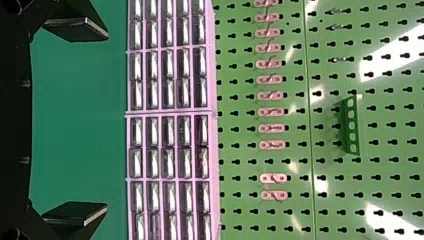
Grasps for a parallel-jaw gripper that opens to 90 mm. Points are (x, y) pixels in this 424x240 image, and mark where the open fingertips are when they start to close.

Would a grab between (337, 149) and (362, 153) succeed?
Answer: No

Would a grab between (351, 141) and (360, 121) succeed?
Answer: No

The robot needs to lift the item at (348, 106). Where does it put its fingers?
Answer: [[341, 119], [368, 116]]

